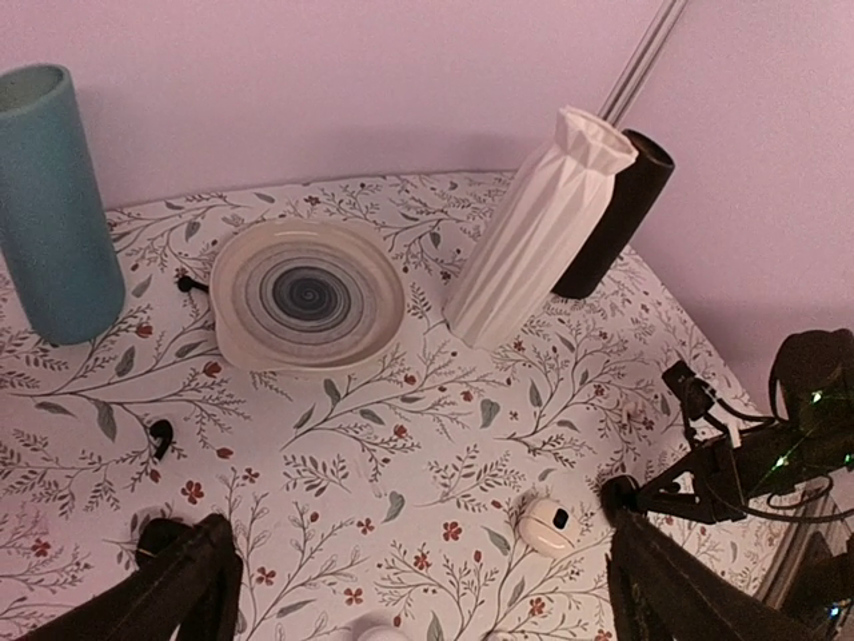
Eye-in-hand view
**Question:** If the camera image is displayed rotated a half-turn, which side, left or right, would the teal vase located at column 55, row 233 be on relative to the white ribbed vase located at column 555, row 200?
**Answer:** right

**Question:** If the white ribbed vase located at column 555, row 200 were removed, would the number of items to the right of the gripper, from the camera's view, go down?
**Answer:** yes

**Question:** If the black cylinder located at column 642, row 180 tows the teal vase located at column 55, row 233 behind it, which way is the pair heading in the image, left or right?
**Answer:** right

